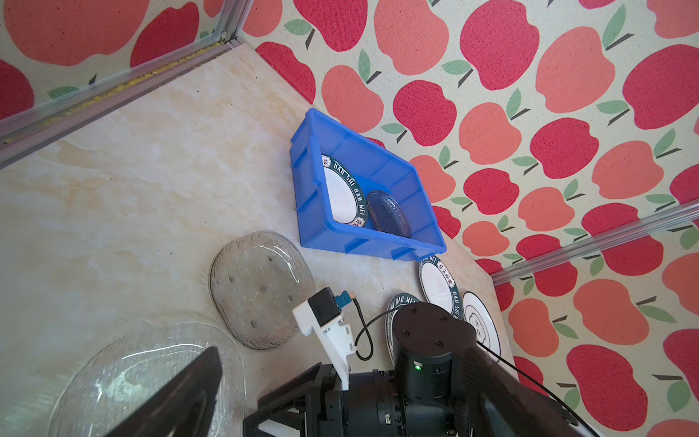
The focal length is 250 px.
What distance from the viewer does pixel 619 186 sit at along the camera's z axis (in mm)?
745

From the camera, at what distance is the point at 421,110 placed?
684mm

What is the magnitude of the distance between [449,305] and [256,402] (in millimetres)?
534

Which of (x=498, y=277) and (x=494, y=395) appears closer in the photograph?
(x=494, y=395)

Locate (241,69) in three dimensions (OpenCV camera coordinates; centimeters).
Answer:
(-23.7, -30.3, 53.1)

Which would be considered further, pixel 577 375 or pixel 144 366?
pixel 577 375

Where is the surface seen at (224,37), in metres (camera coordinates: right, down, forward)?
(-0.308, -0.415, 0.595)

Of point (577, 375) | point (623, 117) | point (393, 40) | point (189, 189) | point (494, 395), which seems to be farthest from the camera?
point (577, 375)

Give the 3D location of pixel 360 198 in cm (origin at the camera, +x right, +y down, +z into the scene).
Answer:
(2.5, -4.4, 58.2)

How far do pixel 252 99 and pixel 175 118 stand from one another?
0.585 feet

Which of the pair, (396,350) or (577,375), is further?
(577,375)

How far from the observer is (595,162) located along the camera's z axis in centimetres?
71.4

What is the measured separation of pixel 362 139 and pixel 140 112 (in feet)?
1.283

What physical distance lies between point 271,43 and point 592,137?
87.4cm

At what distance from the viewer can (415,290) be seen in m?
0.605

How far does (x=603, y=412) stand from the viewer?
65.7 cm

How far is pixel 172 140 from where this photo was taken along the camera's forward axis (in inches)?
13.97

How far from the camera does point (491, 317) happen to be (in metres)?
0.841

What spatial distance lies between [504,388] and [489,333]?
32.13 inches

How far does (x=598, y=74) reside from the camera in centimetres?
58.9

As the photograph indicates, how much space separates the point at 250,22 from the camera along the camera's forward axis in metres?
0.599

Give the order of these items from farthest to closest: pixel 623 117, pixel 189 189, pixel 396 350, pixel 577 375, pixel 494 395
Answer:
pixel 577 375 → pixel 623 117 → pixel 189 189 → pixel 396 350 → pixel 494 395

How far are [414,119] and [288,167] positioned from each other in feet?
1.328
